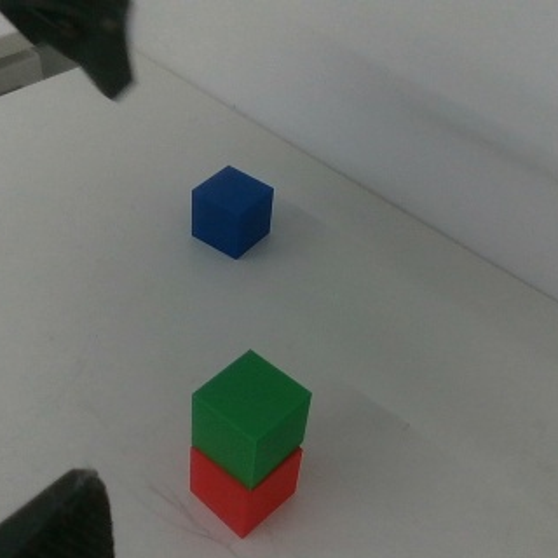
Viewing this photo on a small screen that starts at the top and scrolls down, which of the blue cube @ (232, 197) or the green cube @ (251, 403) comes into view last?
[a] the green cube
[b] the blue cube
a
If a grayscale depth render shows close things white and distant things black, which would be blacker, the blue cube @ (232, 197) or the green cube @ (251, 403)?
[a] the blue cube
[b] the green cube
a
